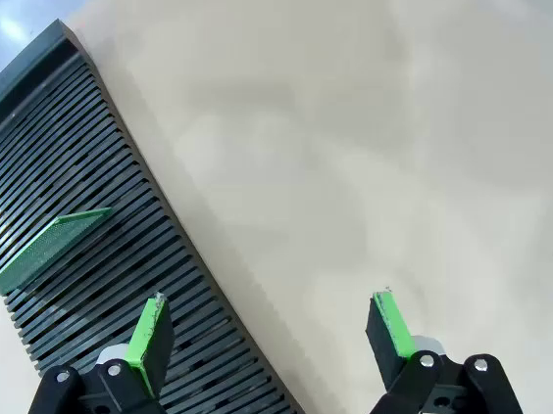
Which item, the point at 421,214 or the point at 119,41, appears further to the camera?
the point at 119,41

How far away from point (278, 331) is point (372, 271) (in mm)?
78

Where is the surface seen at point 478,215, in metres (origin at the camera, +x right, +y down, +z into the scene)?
(0.152, 0.007, 0.237)

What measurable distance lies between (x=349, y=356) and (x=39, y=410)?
206mm

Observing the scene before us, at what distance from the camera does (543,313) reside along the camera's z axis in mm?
223

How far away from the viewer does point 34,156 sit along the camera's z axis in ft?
0.83

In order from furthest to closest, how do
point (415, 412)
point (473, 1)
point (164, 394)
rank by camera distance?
point (473, 1) → point (164, 394) → point (415, 412)

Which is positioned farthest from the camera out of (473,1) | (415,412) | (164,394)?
(473,1)

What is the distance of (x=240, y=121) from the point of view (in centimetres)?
26.0

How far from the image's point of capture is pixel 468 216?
0.24 metres

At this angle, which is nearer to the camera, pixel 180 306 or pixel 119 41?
pixel 180 306

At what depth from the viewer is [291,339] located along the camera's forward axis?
0.785 ft

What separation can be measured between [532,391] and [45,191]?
0.44 m

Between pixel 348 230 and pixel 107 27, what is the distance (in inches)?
11.30

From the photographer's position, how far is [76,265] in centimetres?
23.7

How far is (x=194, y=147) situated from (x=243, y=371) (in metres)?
0.17

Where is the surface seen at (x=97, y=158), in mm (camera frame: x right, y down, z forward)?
(-136, -37, 245)

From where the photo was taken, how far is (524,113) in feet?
0.79

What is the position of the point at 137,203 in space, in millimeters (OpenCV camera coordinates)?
(-98, -3, 239)

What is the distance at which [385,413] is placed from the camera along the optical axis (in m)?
0.08

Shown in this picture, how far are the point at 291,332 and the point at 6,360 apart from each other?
0.902ft

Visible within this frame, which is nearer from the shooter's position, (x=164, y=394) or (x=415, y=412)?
(x=415, y=412)

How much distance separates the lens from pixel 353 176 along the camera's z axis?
9.79 inches
